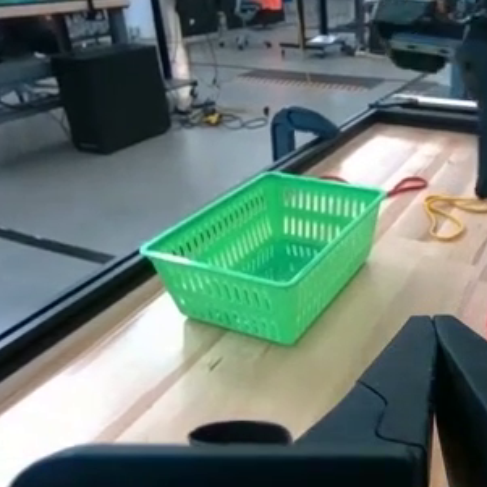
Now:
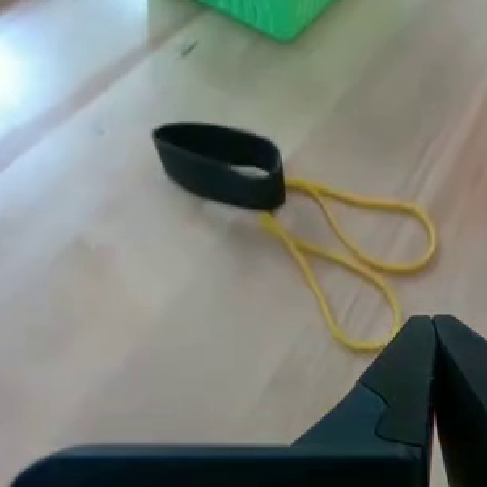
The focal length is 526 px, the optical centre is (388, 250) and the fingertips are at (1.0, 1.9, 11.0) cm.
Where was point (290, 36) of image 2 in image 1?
[293, 340]
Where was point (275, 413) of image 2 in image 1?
out of view
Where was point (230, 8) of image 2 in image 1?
[246, 329]
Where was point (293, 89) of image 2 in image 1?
[299, 381]
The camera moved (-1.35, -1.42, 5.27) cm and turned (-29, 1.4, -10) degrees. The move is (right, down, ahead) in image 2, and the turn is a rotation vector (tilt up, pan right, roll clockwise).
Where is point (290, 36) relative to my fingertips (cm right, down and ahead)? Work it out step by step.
Match in image 1: (293, 340)
Lens distortion: small, but the shift is too small to rely on once the turn is undone
Depth by eye ≈ 25.7 cm
Right of the camera = (x - centre x) × depth / focal length = (290 - 388) × 25.7 / 526 = -4.8 cm
Down from the camera = (y - centre y) × depth / focal length = (36 - 250) × 25.7 / 526 = -10.5 cm
From the fingertips = (right, down, depth) - fingertips = (-4.8, -10.5, 25.7) - (1.0, 1.9, 11.0) = (-5.8, -12.4, 14.7) cm
Between the fingers? no
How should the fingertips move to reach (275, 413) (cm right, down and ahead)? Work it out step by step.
Match in image 1: out of view, so can't triangulate
Depth by eye ≈ 17.2 cm
Right of the camera = (x - centre x) × depth / focal length = (275 - 388) × 17.2 / 526 = -3.7 cm
Down from the camera = (y - centre y) × depth / focal length = (413 - 250) × 17.2 / 526 = 5.3 cm
From the fingertips = (right, down, depth) - fingertips = (-3.7, 5.3, 17.2) - (1.0, 1.9, 11.0) = (-4.7, 3.4, 6.2) cm
Between the fingers? no
